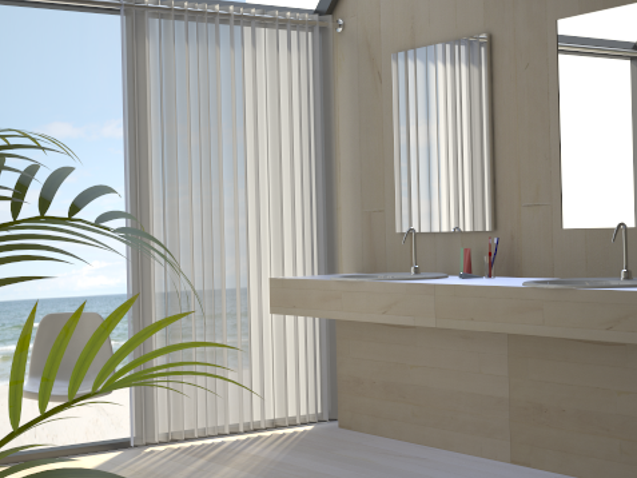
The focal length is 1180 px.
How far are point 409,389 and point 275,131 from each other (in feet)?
4.69

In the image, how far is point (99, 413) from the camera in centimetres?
1566

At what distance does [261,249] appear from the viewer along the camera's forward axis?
19.2 feet

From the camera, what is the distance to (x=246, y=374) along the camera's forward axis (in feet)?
18.9

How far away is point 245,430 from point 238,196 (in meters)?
1.16

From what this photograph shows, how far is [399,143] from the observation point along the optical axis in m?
5.72

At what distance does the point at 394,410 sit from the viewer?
5.63 meters

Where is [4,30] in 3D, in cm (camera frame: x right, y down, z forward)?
(-410, -273, 1522)

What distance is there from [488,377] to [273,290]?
3.87 ft

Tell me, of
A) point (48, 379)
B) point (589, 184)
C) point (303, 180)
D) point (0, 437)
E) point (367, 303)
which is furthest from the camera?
point (0, 437)

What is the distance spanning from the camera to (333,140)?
6.06m

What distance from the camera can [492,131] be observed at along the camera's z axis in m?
5.24

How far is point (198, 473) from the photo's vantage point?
4.92 meters

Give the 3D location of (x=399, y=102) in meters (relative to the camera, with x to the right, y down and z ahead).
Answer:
(0.39, -0.66, 5.71)

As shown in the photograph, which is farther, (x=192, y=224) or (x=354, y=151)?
(x=354, y=151)

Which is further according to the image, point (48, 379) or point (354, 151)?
point (354, 151)

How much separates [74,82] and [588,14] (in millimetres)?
11647

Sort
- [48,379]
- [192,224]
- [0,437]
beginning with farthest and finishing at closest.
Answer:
[0,437]
[192,224]
[48,379]

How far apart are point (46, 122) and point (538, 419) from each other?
11683 millimetres

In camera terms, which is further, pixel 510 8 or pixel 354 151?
pixel 354 151

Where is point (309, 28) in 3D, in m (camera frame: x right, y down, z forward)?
(-0.05, -1.08, 6.04)

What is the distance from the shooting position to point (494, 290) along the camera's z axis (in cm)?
451

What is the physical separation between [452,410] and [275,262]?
3.92 ft
